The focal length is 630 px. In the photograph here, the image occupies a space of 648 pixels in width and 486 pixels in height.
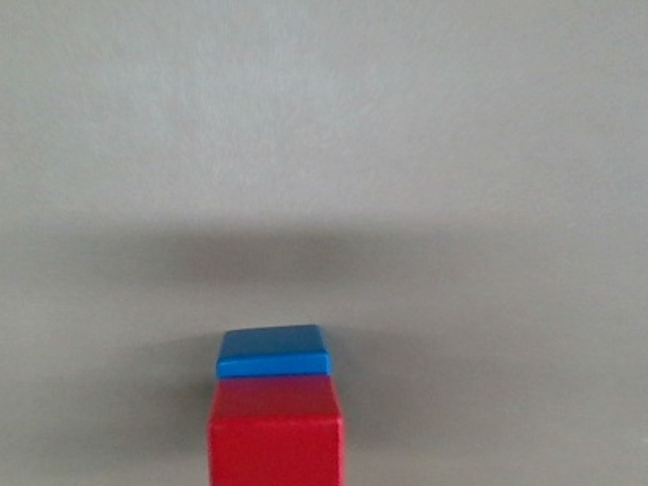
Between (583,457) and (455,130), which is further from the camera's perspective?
(583,457)

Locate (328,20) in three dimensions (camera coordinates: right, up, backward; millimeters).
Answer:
(2, 104, -303)

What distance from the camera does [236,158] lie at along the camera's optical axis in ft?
1.00

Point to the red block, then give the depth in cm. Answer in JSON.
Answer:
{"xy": [275, 455], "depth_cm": 22.4}

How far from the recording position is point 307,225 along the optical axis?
1.025ft

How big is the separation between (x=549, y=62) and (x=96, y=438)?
0.29 meters

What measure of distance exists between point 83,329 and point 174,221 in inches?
2.77

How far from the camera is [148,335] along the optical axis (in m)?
0.31

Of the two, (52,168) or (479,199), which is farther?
(479,199)

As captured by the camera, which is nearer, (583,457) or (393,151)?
(393,151)

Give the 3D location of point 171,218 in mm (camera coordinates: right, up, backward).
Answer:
(-74, 12, -306)

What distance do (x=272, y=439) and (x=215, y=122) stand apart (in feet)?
0.51

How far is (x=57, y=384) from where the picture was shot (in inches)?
12.18

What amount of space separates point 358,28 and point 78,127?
0.14m

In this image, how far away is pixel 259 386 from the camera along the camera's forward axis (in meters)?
0.26

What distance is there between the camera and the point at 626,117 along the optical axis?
1.053ft

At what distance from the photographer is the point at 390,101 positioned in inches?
12.18

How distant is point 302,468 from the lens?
226mm
